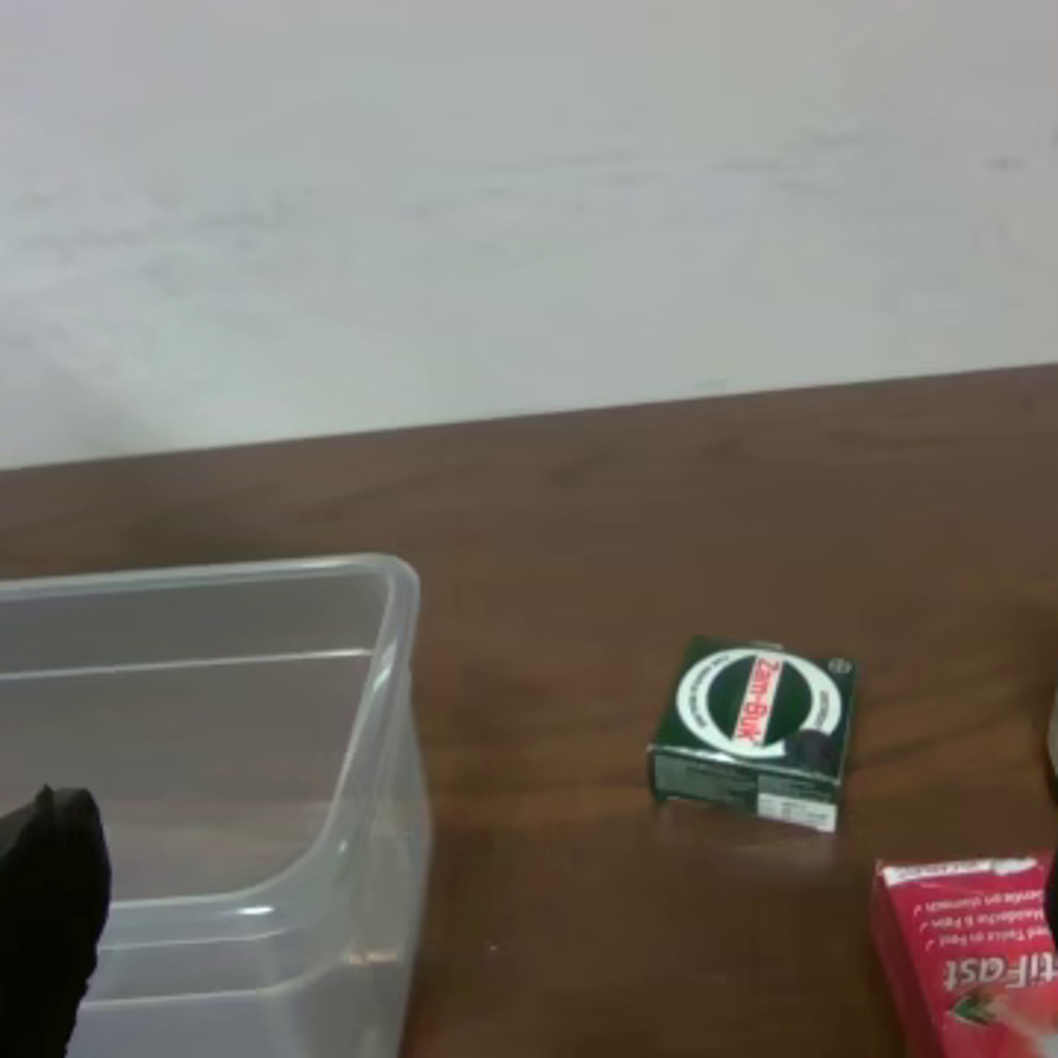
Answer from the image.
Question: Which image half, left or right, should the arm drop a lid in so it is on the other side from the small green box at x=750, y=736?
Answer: Left.

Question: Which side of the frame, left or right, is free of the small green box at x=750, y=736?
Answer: Left.

